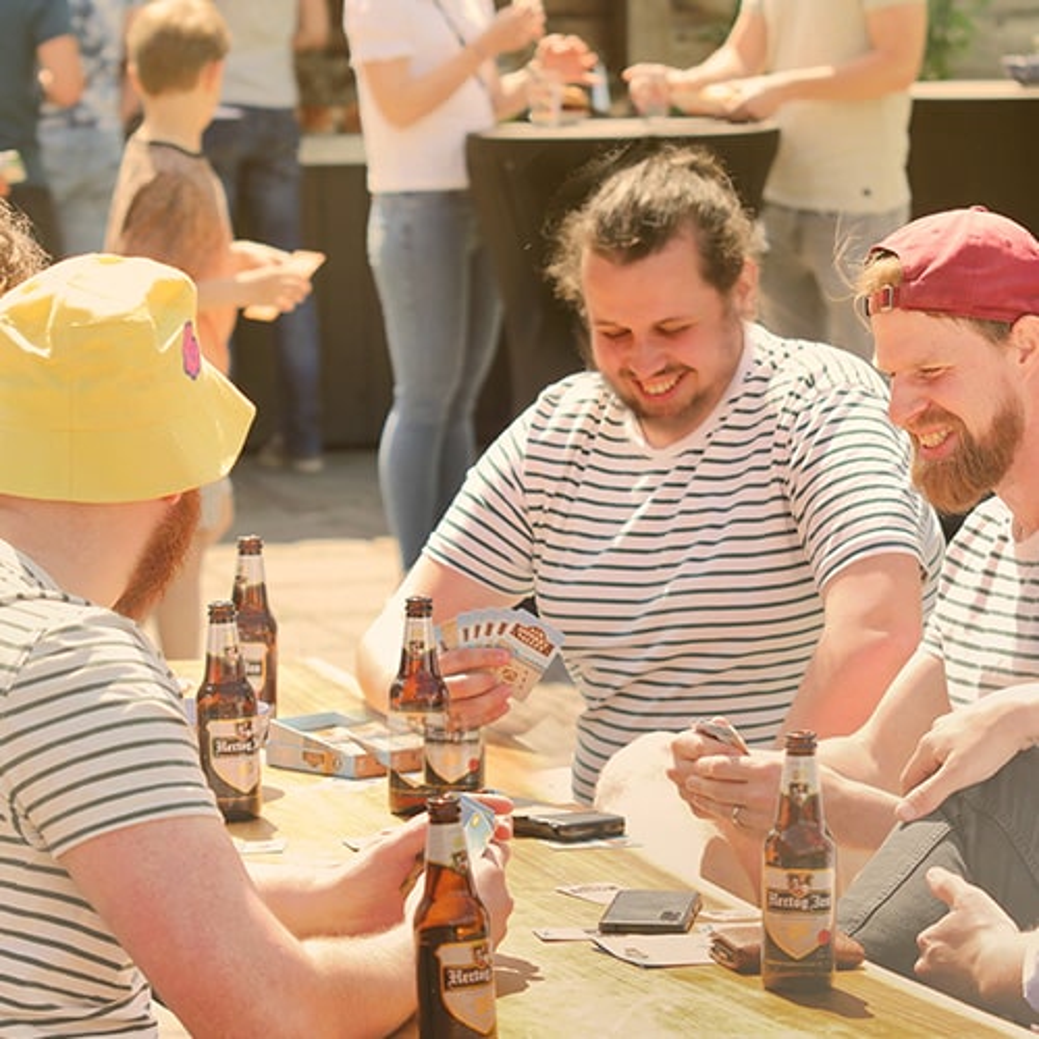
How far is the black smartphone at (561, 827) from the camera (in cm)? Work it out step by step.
Edge pixels: (513, 827), (624, 827)
Real size across the view: about 14.5 cm
Size in pixels = 624 - 513 = 111 px
Focal length: about 3690 px
Distance from the camera = focal length * real size / size in pixels = 3690 * 14.5 / 111 = 482.0 cm
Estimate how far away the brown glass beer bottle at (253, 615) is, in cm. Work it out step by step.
Edge pixels: (241, 537), (272, 717)
Real size across the view: about 29.7 cm
Size in pixels = sqrt((272 - 241)^2 + (717 - 537)^2) = 183 px
Distance from the camera = focal length * real size / size in pixels = 3690 * 29.7 / 183 = 598.9 cm
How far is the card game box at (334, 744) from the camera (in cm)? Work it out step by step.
Edge pixels: (267, 736), (421, 756)
Real size across the view: about 23.0 cm
Size in pixels = sqrt((421 - 267)^2 + (756 - 736)^2) = 155 px
Distance from the camera = focal length * real size / size in pixels = 3690 * 23.0 / 155 = 547.5 cm
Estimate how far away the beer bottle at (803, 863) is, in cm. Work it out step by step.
Edge pixels: (798, 732), (798, 994)
Real size across the view: about 27.2 cm
Size in pixels = 994 - 732 = 262 px
Distance from the camera = focal length * real size / size in pixels = 3690 * 27.2 / 262 = 383.1 cm
